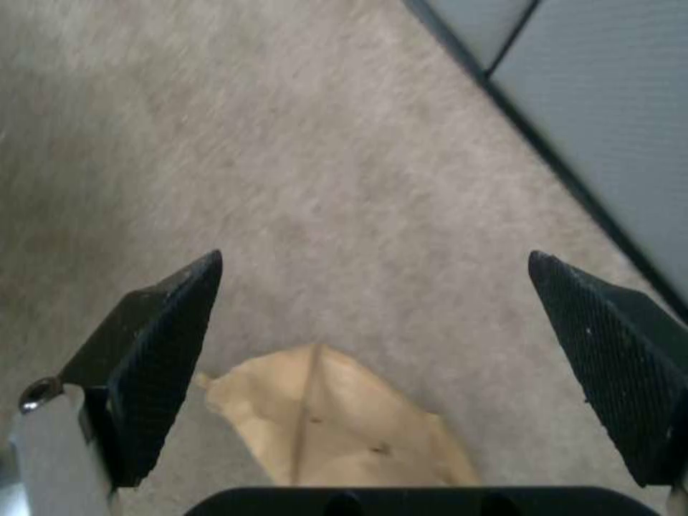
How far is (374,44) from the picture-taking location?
380 millimetres

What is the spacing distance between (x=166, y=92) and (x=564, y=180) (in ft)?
1.38

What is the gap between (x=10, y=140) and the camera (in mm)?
261

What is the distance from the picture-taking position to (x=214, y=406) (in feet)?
0.79

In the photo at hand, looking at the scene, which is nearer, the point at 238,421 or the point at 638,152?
the point at 238,421

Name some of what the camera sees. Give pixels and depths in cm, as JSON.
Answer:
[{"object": "scrap", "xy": [337, 416], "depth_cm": 25.2}]

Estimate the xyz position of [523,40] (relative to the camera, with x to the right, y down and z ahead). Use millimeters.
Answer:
(180, -165, 352)

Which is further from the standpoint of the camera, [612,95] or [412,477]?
[612,95]

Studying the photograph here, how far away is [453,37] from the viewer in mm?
411

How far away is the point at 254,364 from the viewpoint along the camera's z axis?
24.7cm

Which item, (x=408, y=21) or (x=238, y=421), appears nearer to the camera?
(x=238, y=421)

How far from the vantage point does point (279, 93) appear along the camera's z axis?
33.2 cm

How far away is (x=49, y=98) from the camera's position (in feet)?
0.91

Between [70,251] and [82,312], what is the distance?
1.42 inches

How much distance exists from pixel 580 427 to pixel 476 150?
22.5 cm

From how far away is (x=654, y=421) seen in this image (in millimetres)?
72

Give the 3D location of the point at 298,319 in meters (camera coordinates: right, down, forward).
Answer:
(-0.038, 0.038, 0.280)

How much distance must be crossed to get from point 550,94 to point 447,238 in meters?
0.16
